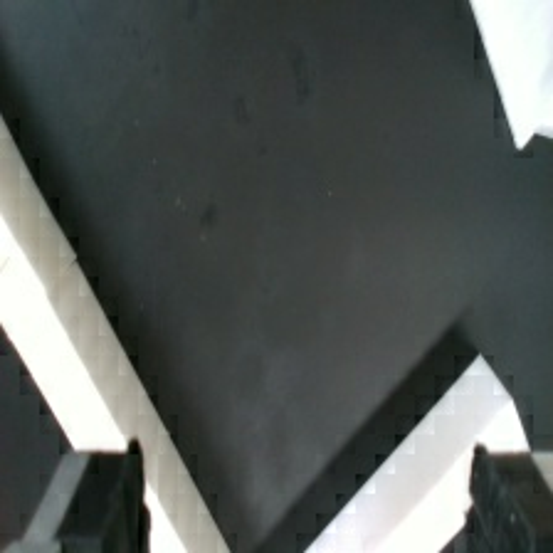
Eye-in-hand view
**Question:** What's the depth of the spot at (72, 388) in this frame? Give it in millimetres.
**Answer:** 173 mm.

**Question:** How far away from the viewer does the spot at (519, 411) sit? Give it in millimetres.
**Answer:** 222 mm.

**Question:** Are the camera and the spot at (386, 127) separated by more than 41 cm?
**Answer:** No.

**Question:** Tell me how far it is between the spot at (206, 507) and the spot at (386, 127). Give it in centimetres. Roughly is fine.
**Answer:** 15 cm.

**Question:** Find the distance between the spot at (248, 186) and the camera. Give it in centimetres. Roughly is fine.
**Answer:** 19 cm.

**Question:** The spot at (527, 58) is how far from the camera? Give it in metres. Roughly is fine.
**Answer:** 0.19 m.

